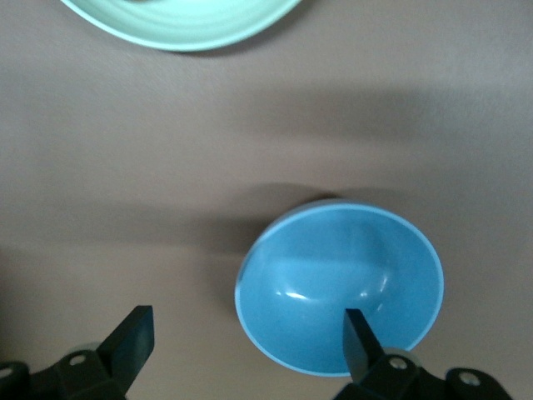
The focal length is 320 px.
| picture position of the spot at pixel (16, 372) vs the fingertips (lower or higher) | lower |
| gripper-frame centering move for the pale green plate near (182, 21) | left by 0.043 m; up by 0.171 m |
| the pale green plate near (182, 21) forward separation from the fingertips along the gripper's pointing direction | 0.049 m |
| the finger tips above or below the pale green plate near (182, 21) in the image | below |
